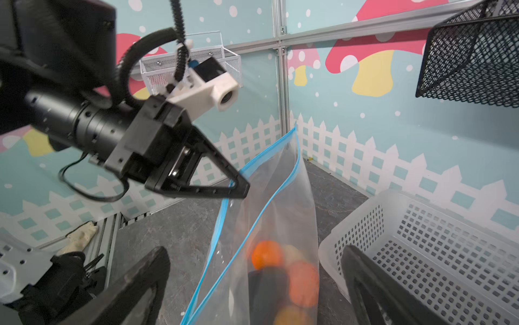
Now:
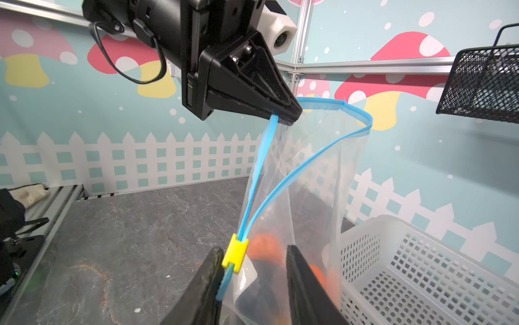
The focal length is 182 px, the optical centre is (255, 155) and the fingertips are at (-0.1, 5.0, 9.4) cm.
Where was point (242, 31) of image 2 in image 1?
[177, 138]
